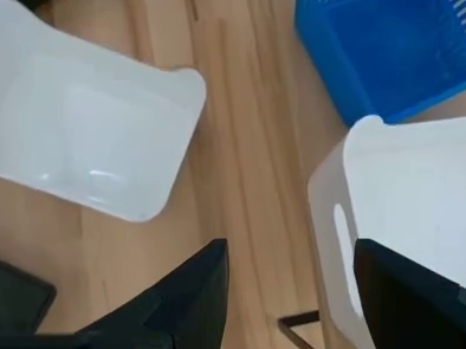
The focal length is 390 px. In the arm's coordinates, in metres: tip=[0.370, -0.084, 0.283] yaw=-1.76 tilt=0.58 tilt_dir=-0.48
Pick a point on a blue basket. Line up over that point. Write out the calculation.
Blue basket: at (412, 34)
Going straight down, the gripper lands at: (220, 260)
Error right in the image ≈ 0.212 m
Error up in the image ≈ 0.254 m
Image right, in the arm's axes = (cos(yaw), sin(yaw)) = (cos(-1.76), sin(-1.76)) = (-0.188, -0.982)
Image up, in the arm's axes = (-sin(yaw), cos(yaw)) = (0.982, -0.188)
Move = error right × image right + error up × image up = 0.212 × (-0.188, -0.982) + 0.254 × (0.982, -0.188) = (0.210, -0.256) m
Target = tip + move = (0.370, -0.084) + (0.210, -0.256) = (0.580, -0.340) m
Length of the move = √(0.210² + (-0.256)²) = 0.331 m
Lined up already (within 0.02 m)? 0.331 ≥ 0.02, so no
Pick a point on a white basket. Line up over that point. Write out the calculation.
White basket: at (70, 120)
Going straight down, the gripper lands at: (220, 260)
Error right in the image ≈ -0.151 m
Error up in the image ≈ 0.136 m
Image right, in the arm's axes = (cos(yaw), sin(yaw)) = (cos(-1.76), sin(-1.76)) = (-0.188, -0.982)
Image up, in the arm's axes = (-sin(yaw), cos(yaw)) = (0.982, -0.188)
Move = error right × image right + error up × image up = -0.151 × (-0.188, -0.982) + 0.136 × (0.982, -0.188) = (0.162, 0.123) m
Target = tip + move = (0.370, -0.084) + (0.162, 0.123) = (0.532, 0.039) m
Length of the move = √(0.162² + 0.123²) = 0.203 m
Lined up already (within 0.02 m)? 0.203 ≥ 0.02, so no
